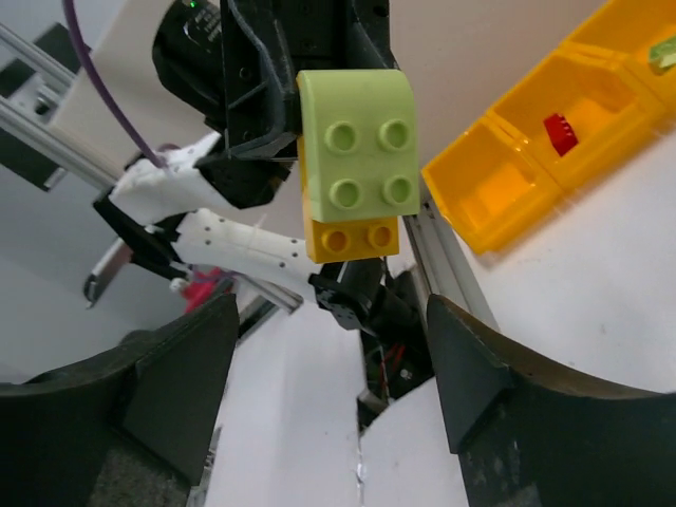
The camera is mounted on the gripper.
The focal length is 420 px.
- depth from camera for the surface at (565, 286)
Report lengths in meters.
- 0.411 m
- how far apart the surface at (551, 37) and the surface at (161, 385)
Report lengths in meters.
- 0.753 m
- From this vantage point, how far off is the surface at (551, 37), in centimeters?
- 64.2 cm
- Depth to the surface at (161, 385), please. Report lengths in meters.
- 0.088 m
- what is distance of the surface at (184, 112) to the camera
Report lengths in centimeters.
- 66.9 cm
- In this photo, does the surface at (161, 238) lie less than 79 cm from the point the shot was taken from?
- yes
